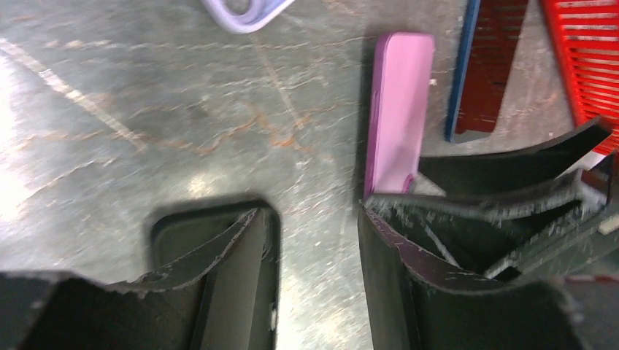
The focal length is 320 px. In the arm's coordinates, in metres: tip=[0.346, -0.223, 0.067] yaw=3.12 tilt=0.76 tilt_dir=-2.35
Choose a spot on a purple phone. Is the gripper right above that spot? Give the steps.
Purple phone: at (405, 49)
Where the gripper would land: (260, 178)
Offset right in the image ≈ 0.098 m
Offset up in the image ≈ 0.076 m
Image right, in the arm's axes = (cos(yaw), sin(yaw)) = (cos(3.12), sin(3.12)) = (-1.000, 0.022)
Image up, in the arm's axes = (-sin(yaw), cos(yaw)) = (-0.022, -1.000)
Move = offset right × image right + offset up × image up = 0.098 × (-1.000, 0.022) + 0.076 × (-0.022, -1.000) = (-0.100, -0.074) m
Goal = tip + move = (0.346, -0.223) + (-0.100, -0.074) = (0.246, -0.297) m
Distance to move = √((-0.100)² + (-0.074)²) = 0.124 m
Lined up (within 0.02 m)? 0.124 ≥ 0.02, so no
